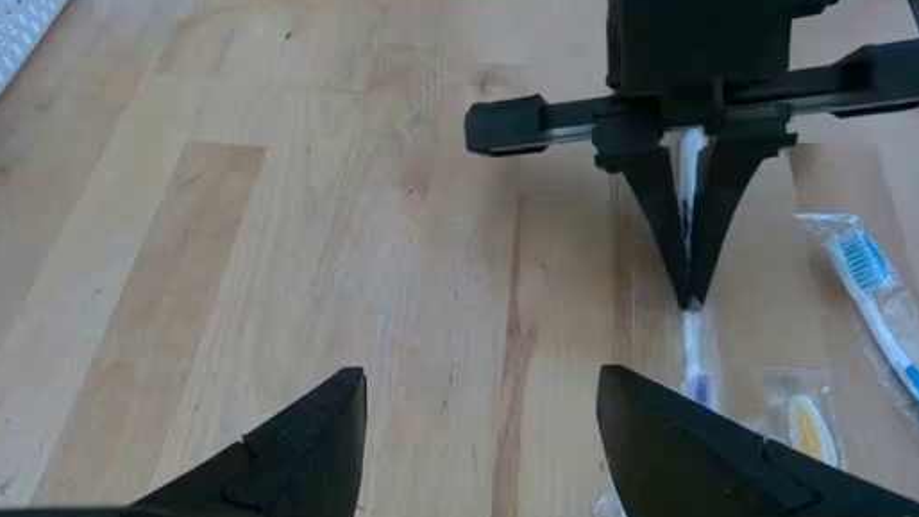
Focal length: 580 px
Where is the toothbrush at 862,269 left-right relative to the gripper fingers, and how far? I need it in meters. That's 0.187 m right.
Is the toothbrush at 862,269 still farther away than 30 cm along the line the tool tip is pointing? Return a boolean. False
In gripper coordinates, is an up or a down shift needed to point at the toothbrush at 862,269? You'd move down.
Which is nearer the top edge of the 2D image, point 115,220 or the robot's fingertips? Point 115,220 is nearer the top of the 2D image than the robot's fingertips.
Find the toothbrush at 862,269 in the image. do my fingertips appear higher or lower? In the image, the fingertips appear lower than the toothbrush at 862,269.
